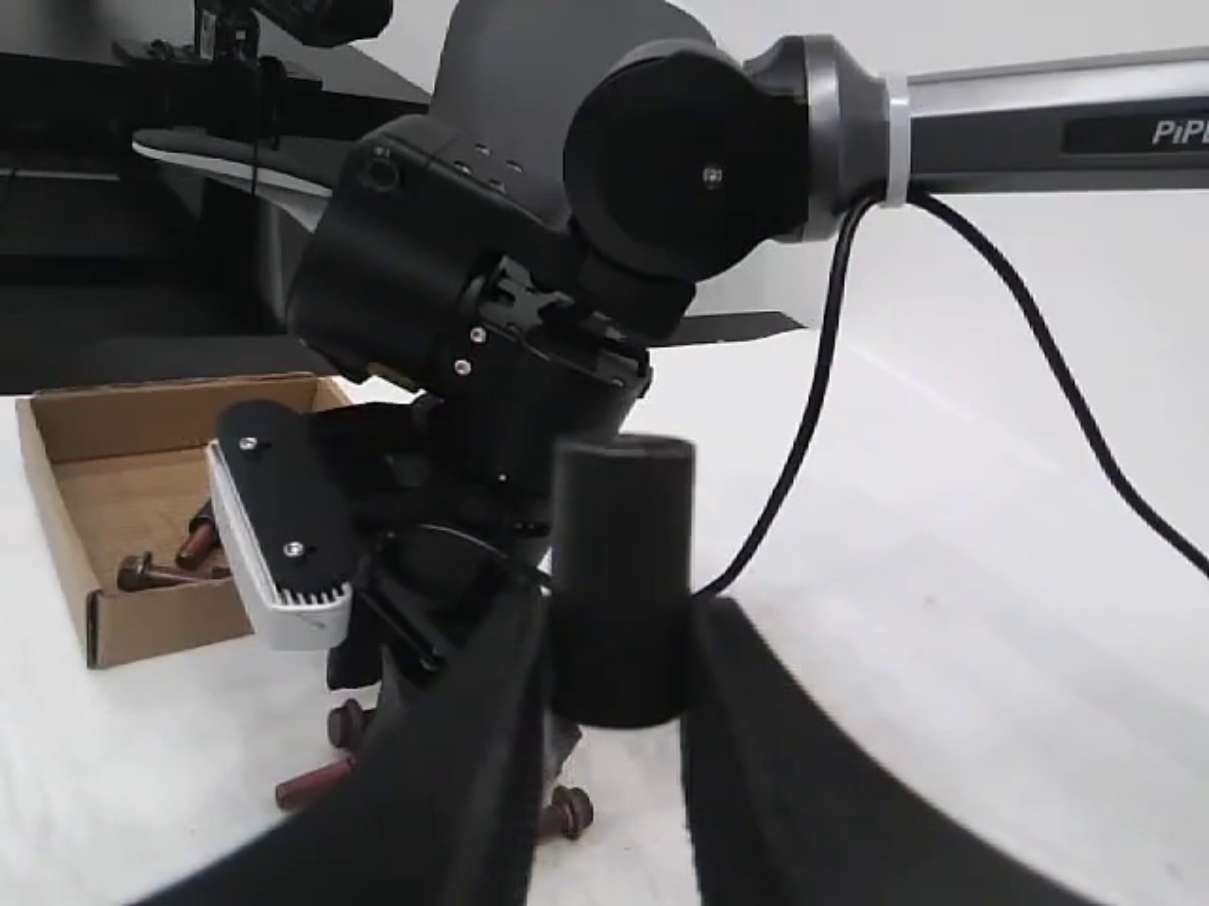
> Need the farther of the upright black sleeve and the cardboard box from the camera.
The cardboard box.
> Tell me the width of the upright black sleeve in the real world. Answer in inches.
0.7 inches.
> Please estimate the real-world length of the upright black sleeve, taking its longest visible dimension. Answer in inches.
1.4 inches.
